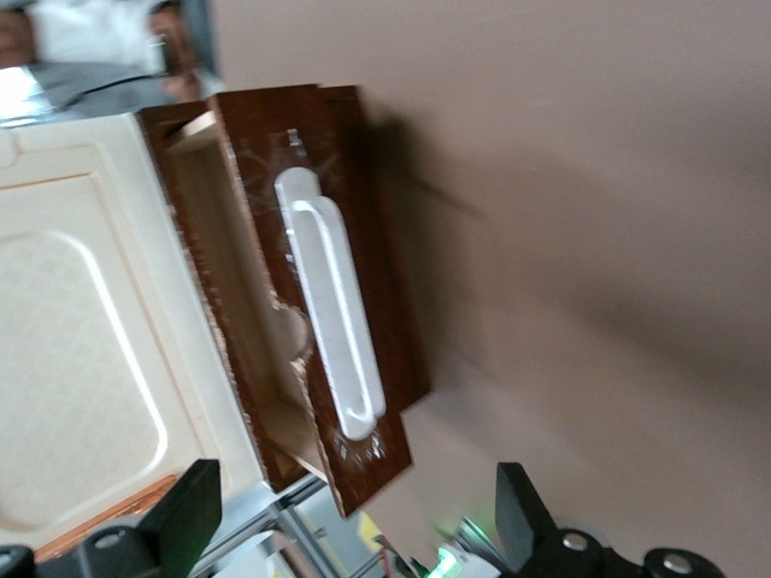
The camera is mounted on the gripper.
Operator: Is the long white bar handle at column 331, row 313 sitting left or right of the fingertips?
Robot: Left
Operator: Quick check: fingertips to the long white bar handle at column 331, row 313, along the approach axis, how far? Report lengths in millimeters.
Robot: 181mm
